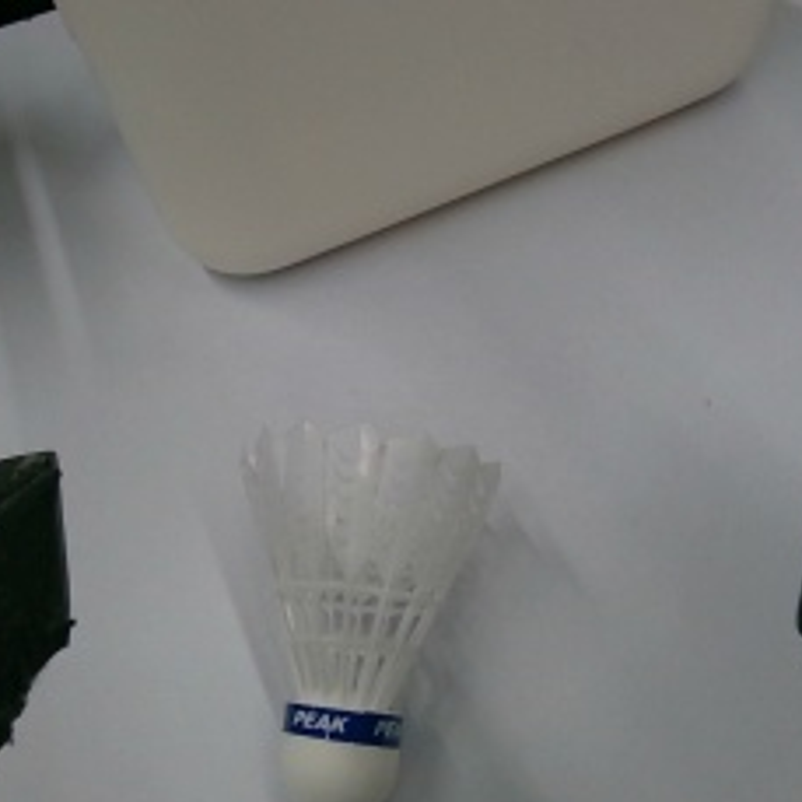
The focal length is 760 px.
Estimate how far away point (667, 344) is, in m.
0.233
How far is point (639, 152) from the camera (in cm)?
28.8
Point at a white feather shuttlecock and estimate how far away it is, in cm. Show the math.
Pixel: (362, 597)
Opposite edges: (282, 732), (385, 435)
Size in the image = sqrt((385 - 282)**2 + (732 - 435)**2) = 314 px
True size ~ 6.7 cm
Depth = focal length * true size / size in the image = 760 * 6.7 / 314 = 16.2 cm
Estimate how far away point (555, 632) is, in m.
0.186
